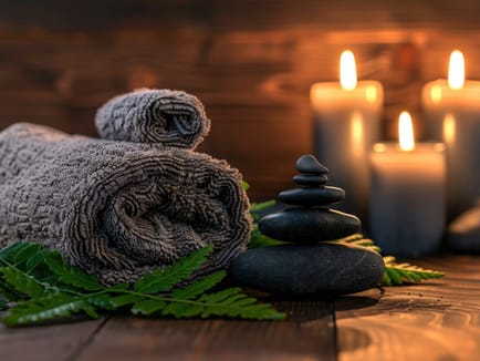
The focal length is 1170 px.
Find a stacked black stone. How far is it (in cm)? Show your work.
Pixel: (309, 244)
Opposite edges: (304, 295), (317, 161)
Apparent span = sqrt((317 - 304)^2 + (295 - 161)^2) = 135 px
True span: about 10.2 cm
Depth = focal length * true span / apparent span = 1170 * 10.2 / 135 = 88.4 cm
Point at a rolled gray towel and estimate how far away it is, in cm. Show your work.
Pixel: (154, 119)
Opposite edges: (95, 116), (209, 121)
Apparent span = sqrt((209 - 95)^2 + (121 - 116)^2) = 114 px
True span: about 8.9 cm
Depth = focal length * true span / apparent span = 1170 * 8.9 / 114 = 91.3 cm
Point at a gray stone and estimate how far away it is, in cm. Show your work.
Pixel: (310, 269)
Opposite edges: (230, 268), (383, 269)
Apparent span = sqrt((383 - 230)^2 + (269 - 268)^2) = 153 px
True span: about 11.4 cm
Depth = focal length * true span / apparent span = 1170 * 11.4 / 153 = 87.2 cm
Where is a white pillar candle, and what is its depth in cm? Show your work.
Pixel: (346, 131)
Opposite edges: (344, 53), (353, 213)
Apparent span = sqrt((353 - 344)^2 + (213 - 53)^2) = 160 px
True span: about 16.0 cm
Depth = focal length * true span / apparent span = 1170 * 16.0 / 160 = 117.0 cm
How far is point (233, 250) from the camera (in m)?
0.91
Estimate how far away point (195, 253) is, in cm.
86.6
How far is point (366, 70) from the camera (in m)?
1.26
